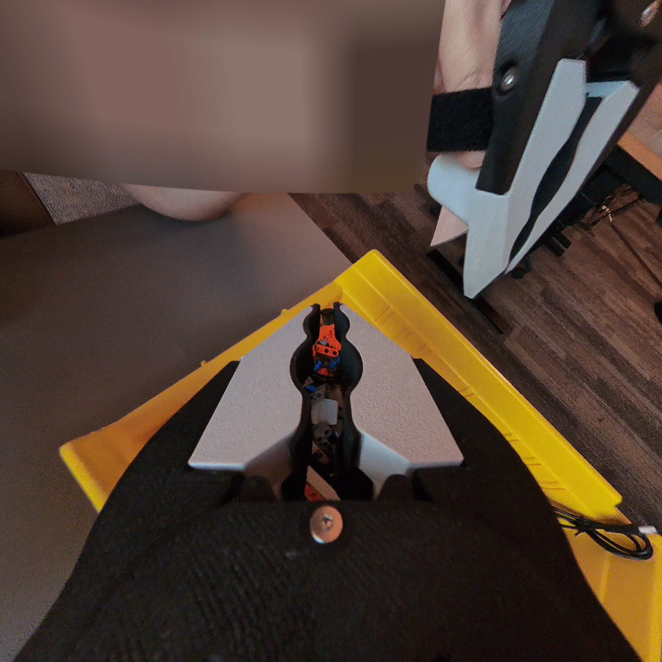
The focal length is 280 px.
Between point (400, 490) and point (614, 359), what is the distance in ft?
7.512

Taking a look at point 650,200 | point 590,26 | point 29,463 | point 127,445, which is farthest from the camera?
point 650,200

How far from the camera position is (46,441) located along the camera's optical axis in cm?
18.8

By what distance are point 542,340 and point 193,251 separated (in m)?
1.786

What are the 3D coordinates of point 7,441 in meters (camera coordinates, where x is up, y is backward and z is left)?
(-0.072, -0.182, 0.212)

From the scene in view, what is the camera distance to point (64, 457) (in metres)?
0.112

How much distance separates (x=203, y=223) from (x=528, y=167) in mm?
296

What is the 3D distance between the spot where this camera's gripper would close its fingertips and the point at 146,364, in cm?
17.2

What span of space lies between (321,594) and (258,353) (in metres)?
0.070

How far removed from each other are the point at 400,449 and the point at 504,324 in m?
1.631

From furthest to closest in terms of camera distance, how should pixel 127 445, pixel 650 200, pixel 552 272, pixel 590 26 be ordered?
pixel 552 272, pixel 650 200, pixel 127 445, pixel 590 26

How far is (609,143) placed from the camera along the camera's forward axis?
0.414 ft

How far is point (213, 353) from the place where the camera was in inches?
9.77

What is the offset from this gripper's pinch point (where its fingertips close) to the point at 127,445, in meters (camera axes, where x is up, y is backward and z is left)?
(-0.078, -0.002, 0.112)

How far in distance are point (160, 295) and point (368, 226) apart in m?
1.369

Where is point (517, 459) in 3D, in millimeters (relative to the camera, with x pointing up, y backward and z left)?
(-30, -65, -44)

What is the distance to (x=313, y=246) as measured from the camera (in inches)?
13.43

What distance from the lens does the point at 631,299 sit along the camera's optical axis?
6.596 ft

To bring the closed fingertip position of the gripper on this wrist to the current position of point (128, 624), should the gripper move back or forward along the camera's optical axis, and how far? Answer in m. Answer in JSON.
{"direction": "back", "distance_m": 0.114}

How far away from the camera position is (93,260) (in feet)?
0.821

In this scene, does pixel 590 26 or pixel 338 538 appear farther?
pixel 590 26

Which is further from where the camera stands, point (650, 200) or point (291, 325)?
point (650, 200)

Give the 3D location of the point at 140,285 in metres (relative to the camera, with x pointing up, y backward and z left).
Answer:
(0.041, -0.254, 0.174)

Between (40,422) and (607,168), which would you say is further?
(607,168)

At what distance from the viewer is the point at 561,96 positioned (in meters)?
0.097

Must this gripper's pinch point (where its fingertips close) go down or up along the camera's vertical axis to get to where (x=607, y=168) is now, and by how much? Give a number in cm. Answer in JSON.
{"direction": "up", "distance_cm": 50.4}

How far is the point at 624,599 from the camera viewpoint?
171 millimetres
